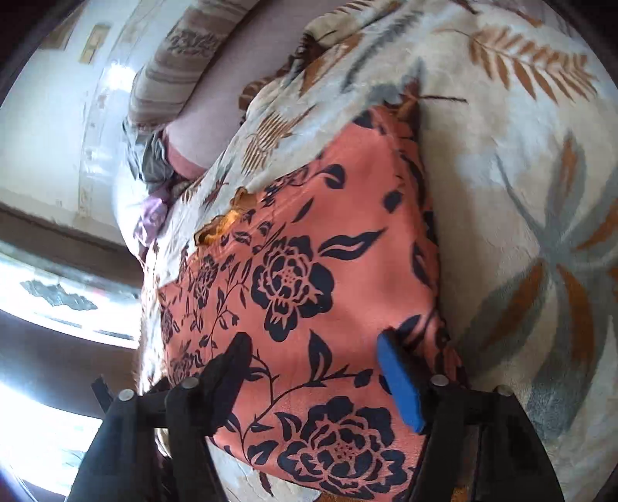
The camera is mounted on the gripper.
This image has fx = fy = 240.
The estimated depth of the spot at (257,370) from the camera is 5.7 inches.
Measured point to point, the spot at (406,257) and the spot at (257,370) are 4.6 inches apart.
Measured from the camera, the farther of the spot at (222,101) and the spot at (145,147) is the spot at (145,147).
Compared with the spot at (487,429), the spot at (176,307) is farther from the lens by 10.9 inches.
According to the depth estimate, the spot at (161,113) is 14.6 inches from the camera.
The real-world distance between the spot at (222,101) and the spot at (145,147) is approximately 13.7 inches.
